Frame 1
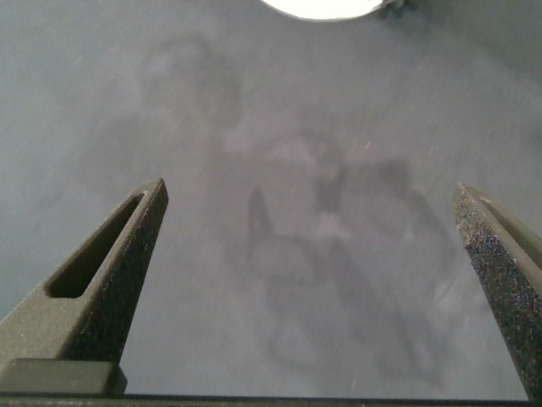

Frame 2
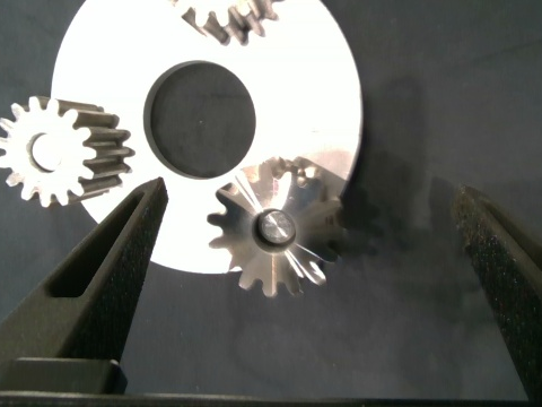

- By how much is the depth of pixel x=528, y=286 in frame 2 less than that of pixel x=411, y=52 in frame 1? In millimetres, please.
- 145mm.
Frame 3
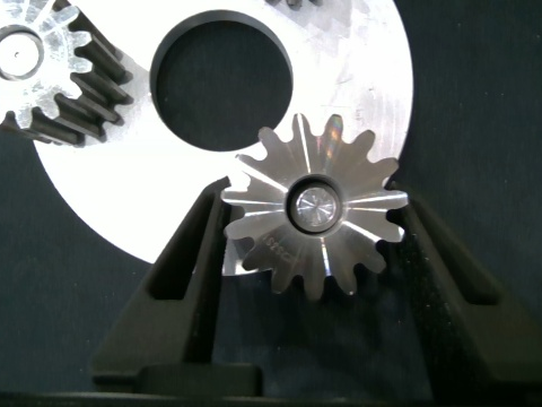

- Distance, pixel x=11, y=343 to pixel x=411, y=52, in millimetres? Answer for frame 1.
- 242mm.
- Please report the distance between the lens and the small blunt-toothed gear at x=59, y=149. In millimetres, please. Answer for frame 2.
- 141mm.
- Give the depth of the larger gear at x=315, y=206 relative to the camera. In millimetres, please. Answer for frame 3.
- 99mm.
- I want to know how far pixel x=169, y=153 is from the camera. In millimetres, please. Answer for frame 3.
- 129mm.
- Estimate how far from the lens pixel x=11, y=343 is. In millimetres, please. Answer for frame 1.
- 68mm.
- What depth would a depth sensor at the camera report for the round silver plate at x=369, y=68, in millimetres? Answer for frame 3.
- 133mm.
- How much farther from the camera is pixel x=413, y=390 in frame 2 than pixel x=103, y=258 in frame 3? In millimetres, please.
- 43mm.
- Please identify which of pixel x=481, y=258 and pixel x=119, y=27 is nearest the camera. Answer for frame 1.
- Pixel x=481, y=258.
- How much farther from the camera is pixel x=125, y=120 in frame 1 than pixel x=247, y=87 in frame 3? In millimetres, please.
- 124mm.
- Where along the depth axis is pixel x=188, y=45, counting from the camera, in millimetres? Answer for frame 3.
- 137mm.
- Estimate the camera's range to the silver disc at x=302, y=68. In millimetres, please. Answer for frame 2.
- 148mm.
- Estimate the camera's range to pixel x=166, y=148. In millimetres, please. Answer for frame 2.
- 168mm.
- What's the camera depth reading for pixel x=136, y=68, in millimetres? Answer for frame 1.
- 257mm.
